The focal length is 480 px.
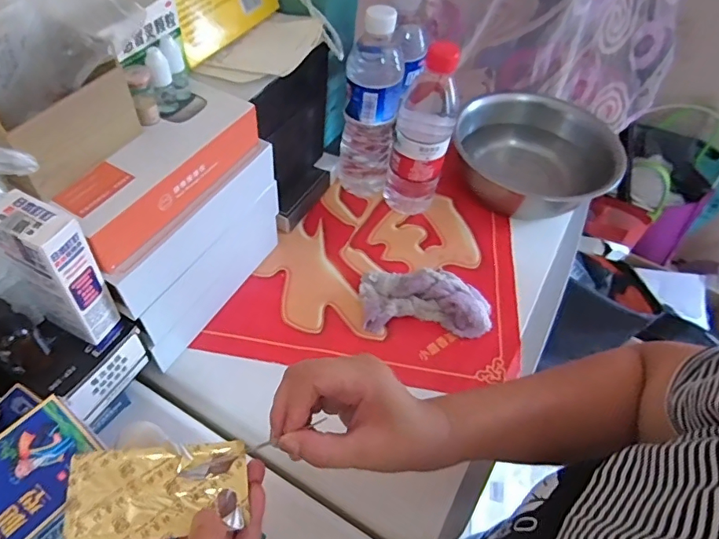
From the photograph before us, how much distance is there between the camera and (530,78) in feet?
2.095

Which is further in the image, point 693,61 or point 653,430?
point 693,61

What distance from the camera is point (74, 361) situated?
366 millimetres

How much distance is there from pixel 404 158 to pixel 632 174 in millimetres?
947

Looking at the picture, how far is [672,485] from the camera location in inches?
10.36

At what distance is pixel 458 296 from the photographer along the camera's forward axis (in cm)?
51.5

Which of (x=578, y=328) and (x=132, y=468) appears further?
(x=578, y=328)

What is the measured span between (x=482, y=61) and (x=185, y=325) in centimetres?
50.6

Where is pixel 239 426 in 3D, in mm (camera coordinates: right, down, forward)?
(-113, 147, 443)

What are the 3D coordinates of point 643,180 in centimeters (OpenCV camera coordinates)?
(70.0, -22.2, 126.0)

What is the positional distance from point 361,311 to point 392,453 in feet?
0.756

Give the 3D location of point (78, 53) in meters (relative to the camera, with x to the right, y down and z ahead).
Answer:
(-0.190, -0.146, 0.309)

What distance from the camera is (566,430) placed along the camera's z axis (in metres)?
0.378

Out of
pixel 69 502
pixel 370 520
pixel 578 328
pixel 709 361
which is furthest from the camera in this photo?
pixel 578 328

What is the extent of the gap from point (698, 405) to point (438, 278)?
264 millimetres

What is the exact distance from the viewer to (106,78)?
0.336 meters

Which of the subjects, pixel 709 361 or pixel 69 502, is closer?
pixel 69 502

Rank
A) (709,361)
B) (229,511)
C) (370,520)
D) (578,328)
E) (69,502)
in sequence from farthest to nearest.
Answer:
(578,328)
(370,520)
(709,361)
(229,511)
(69,502)

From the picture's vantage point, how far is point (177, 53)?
0.391 meters

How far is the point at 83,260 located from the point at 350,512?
0.300m

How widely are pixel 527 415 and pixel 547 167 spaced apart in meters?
0.393

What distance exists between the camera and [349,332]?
50.8 centimetres

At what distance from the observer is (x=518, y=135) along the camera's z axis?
2.249 ft
